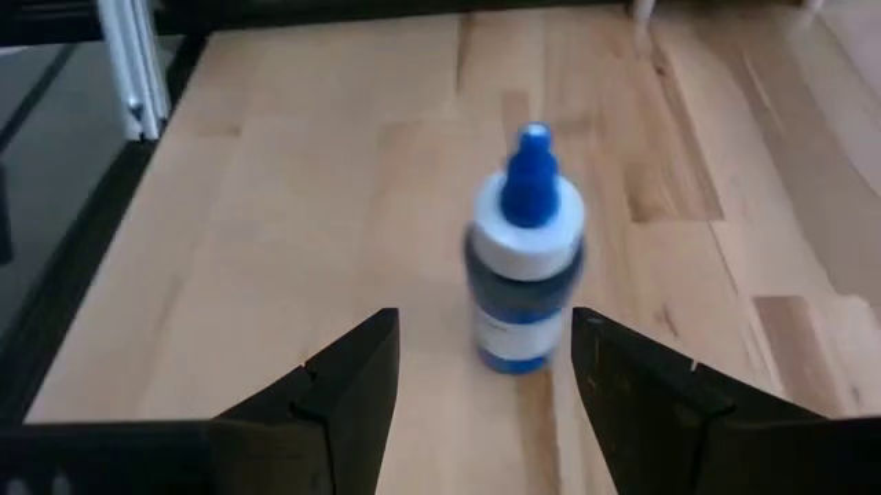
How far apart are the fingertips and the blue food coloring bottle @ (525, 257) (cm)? 1.8 cm
